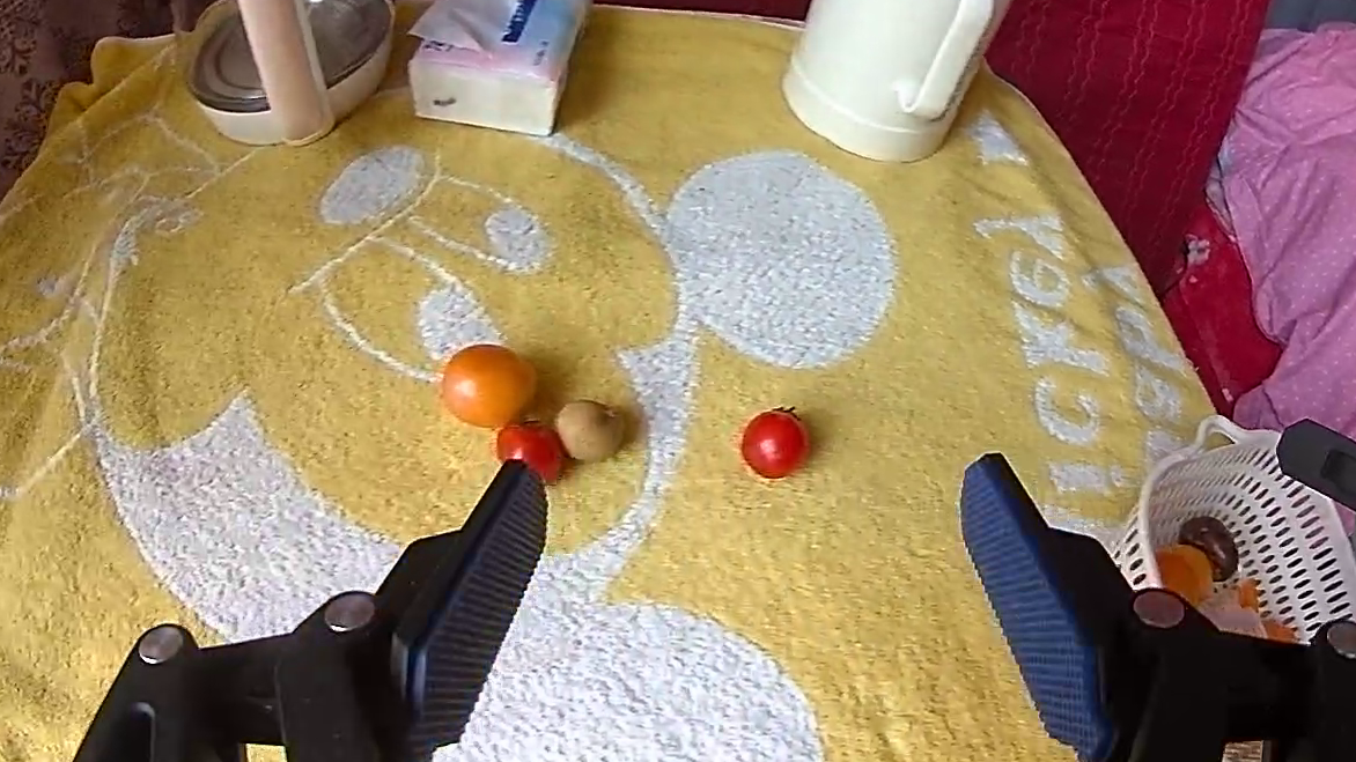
Input: If the robot picked up the tissue pack, would it need to carry it left or right to reach the lone red tomato located at 774,442?
Output: right
Input: Would the lone red tomato located at 774,442 turn out too wide for fingers spreading to 0.6 in? (Y/N)
Output: Y
Input: Given the lone red tomato located at 774,442, is the orange fruit located at 488,384 left or right of it in the image?
Output: left
Input: Measured from the camera's view, what's the offset of the lone red tomato located at 774,442 from the tan round fruit located at 591,428 in left/right, up/down and forward/back? In inches, please. Use signs: + is left and up and forward.
Output: (-3.0, -0.3, 0.6)
Input: Please state whether the tissue pack is down or up from the lone red tomato located at 774,442 in the image frame.
Output: up
Input: If the robot picked up the orange fruit located at 488,384, which way would it have to carry it in the image to reach the tissue pack, down or up?
Output: up
